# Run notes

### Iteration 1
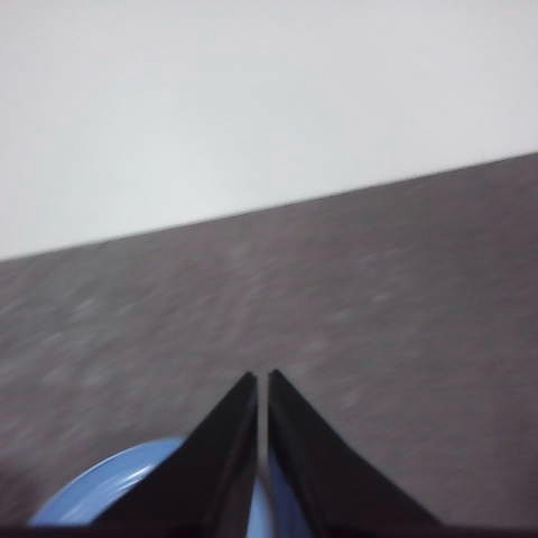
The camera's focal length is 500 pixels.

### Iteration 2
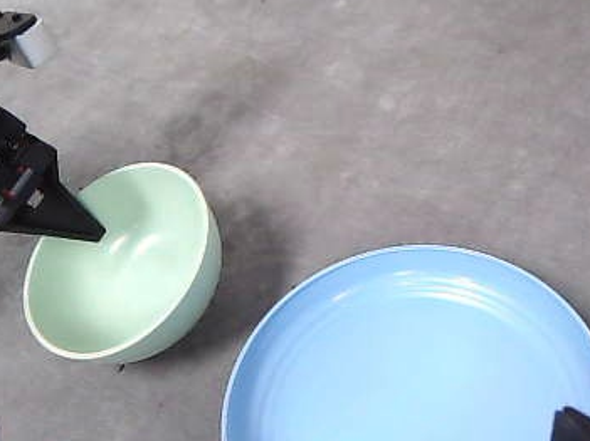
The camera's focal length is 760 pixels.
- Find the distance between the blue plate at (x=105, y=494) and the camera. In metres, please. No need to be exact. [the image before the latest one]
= 0.40
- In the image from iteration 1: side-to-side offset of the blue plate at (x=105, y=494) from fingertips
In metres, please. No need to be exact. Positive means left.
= 0.12
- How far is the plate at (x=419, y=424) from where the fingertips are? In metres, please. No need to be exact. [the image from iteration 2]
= 0.30
